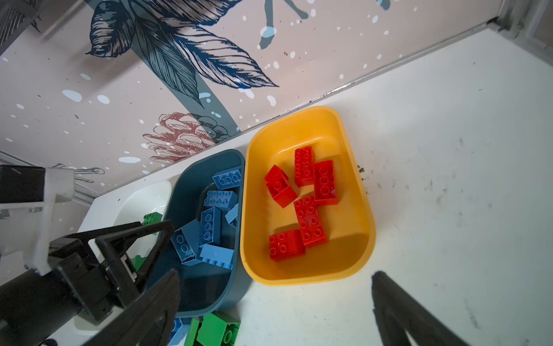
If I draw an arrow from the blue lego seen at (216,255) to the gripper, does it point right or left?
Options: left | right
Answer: right
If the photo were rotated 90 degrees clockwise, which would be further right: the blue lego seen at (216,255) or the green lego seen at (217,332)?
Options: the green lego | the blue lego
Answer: the blue lego
